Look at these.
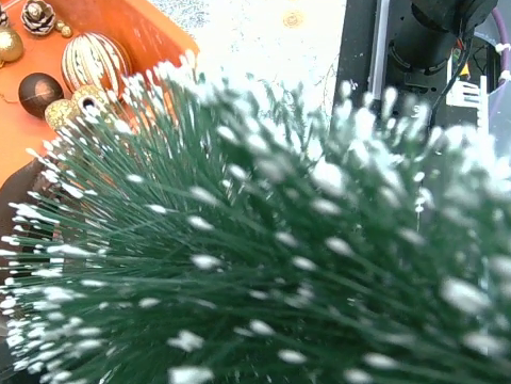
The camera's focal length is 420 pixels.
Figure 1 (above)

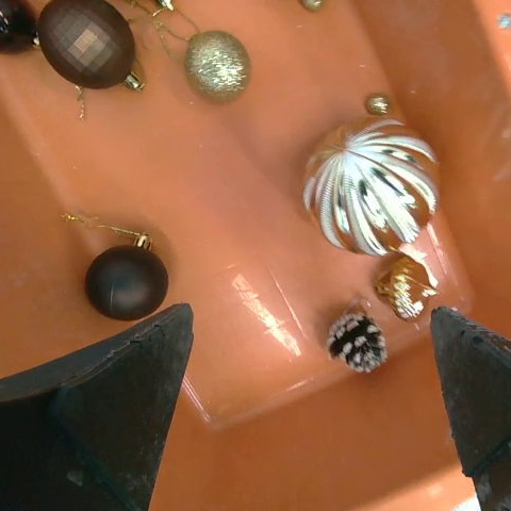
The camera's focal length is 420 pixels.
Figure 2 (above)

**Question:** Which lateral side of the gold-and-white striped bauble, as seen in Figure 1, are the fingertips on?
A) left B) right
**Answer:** B

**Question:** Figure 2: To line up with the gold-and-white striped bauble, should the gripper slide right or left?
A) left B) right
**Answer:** B

